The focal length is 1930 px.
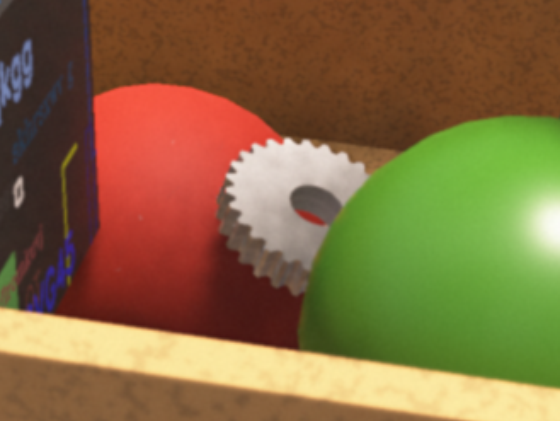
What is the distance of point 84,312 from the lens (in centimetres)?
43.8

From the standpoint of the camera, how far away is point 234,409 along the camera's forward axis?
21.1cm

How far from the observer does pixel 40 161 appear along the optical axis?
37.9 cm

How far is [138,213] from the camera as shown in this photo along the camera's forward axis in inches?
17.06

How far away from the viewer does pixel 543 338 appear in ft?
0.833

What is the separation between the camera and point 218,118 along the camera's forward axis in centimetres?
45.3

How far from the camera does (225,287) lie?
437 millimetres
